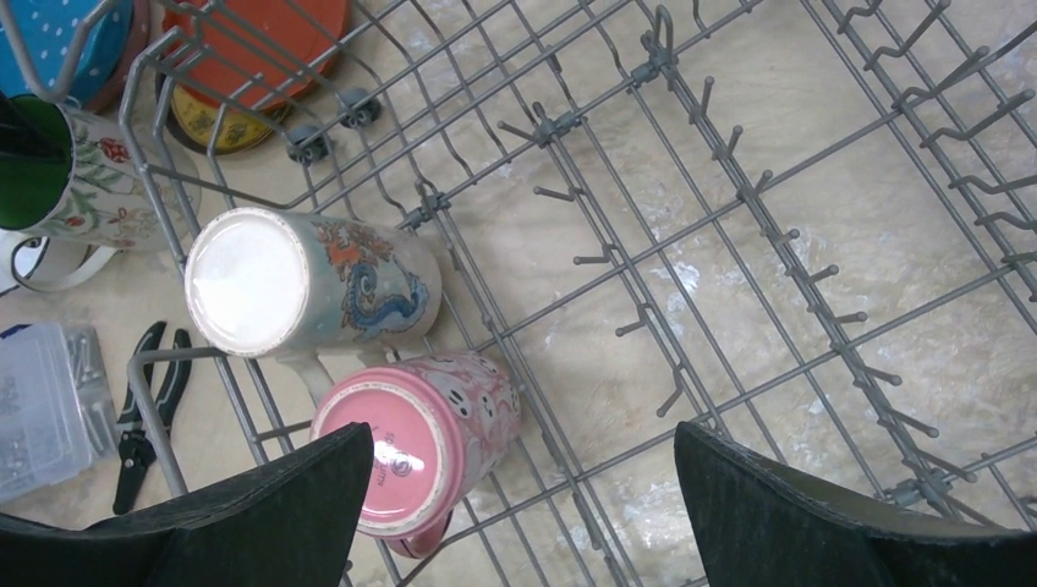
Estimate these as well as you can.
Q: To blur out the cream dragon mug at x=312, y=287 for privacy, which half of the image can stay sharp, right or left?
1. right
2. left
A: 1
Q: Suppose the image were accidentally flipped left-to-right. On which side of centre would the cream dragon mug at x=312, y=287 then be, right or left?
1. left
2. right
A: 2
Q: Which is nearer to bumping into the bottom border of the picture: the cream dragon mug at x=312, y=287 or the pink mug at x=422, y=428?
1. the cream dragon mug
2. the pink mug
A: 2
